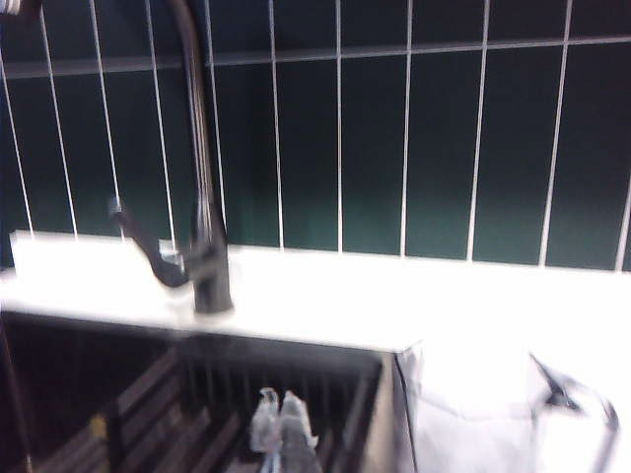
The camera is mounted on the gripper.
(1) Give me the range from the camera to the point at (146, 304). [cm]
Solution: about 55.3 cm
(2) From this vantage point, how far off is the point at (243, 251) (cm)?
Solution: about 58.9 cm
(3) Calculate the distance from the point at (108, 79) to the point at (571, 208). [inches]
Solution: about 22.7 in
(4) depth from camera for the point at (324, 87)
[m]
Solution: about 0.516 m
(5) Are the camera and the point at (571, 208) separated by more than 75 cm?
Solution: no
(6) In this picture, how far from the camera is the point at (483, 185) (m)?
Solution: about 0.501 m
